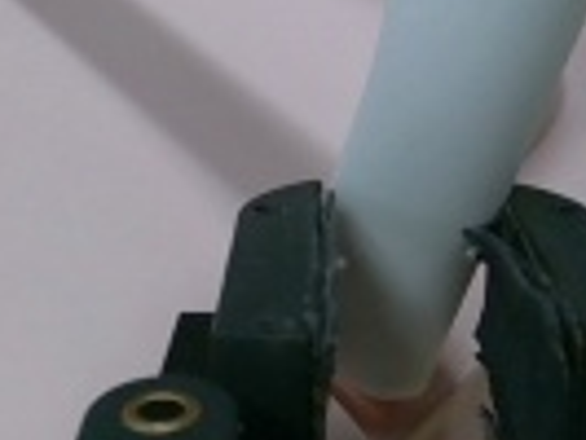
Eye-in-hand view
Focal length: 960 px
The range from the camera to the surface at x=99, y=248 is 0.13 metres.
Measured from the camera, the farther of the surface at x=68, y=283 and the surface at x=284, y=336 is the surface at x=68, y=283.
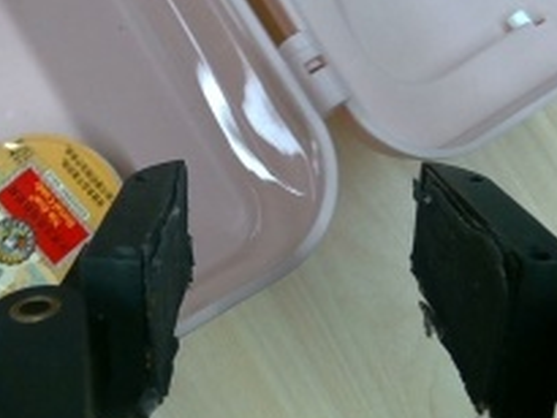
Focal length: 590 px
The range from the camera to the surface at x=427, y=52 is 0.19 metres.
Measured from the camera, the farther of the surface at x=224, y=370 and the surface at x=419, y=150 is the surface at x=224, y=370.
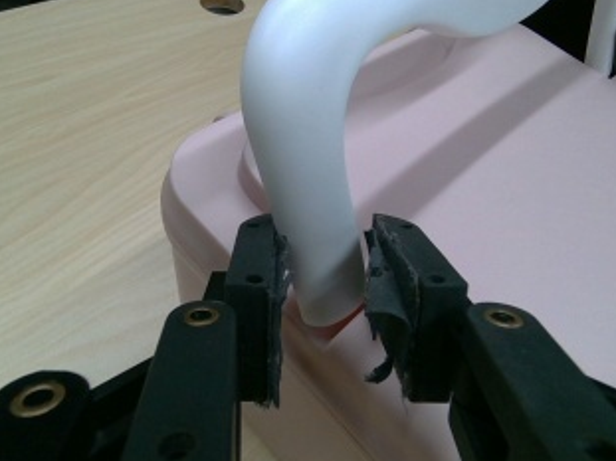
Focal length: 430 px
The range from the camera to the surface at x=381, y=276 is 0.09 metres.
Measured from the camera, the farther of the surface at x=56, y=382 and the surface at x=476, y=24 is the surface at x=476, y=24.
